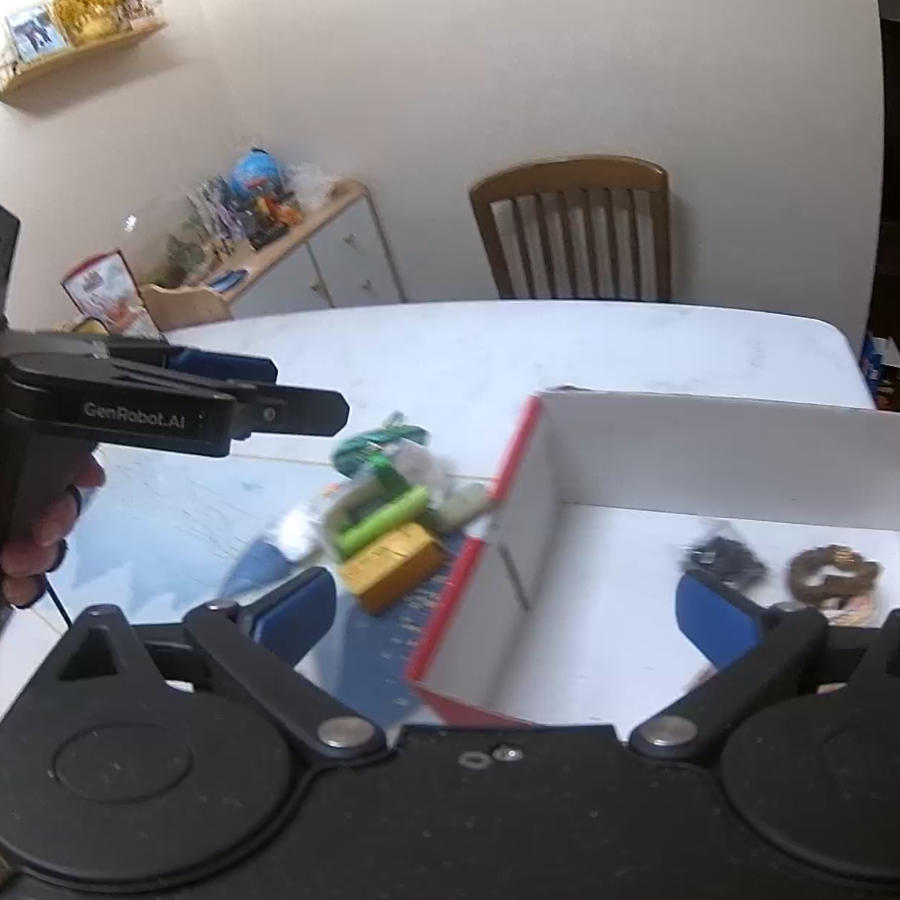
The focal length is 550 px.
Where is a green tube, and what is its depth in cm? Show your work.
Pixel: (408, 507)
Endpoints: (338, 551), (428, 493)
Apparent span = sqrt((428 - 338)**2 + (551 - 493)**2) = 107 px
True span ~ 7.8 cm
Distance from the camera = focal length * true span / apparent span = 550 * 7.8 / 107 = 40.1 cm
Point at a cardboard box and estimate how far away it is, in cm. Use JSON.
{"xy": [555, 617], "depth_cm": 33.7}
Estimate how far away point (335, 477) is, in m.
0.49
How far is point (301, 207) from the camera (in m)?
1.05
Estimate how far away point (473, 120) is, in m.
0.96
